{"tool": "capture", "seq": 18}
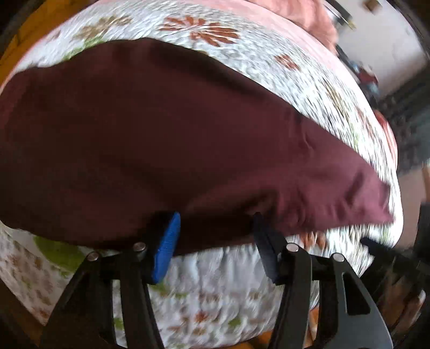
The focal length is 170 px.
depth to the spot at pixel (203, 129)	138mm
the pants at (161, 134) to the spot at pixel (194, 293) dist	128mm
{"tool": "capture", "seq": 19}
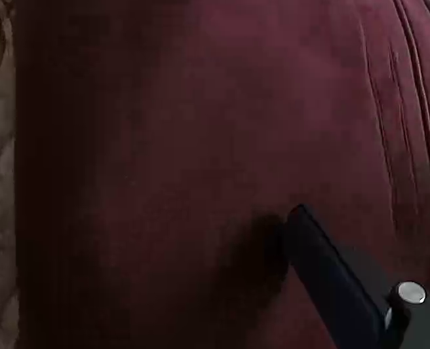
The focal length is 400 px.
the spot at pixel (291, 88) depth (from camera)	141mm
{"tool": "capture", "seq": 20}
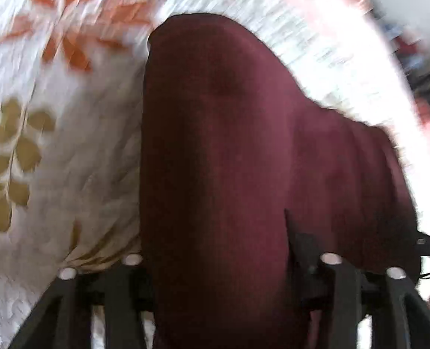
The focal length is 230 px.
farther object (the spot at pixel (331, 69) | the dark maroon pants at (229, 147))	The spot at pixel (331, 69)
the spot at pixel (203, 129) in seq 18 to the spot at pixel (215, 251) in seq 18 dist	102mm
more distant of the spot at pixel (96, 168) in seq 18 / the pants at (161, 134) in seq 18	The pants at (161, 134) in seq 18
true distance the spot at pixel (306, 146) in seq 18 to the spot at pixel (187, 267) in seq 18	184mm
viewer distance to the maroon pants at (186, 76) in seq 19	121mm
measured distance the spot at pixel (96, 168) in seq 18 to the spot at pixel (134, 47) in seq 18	143mm
